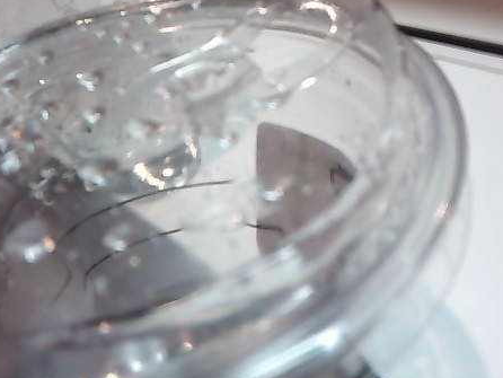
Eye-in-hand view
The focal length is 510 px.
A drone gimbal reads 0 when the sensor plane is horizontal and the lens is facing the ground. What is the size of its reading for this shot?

about 47 deg

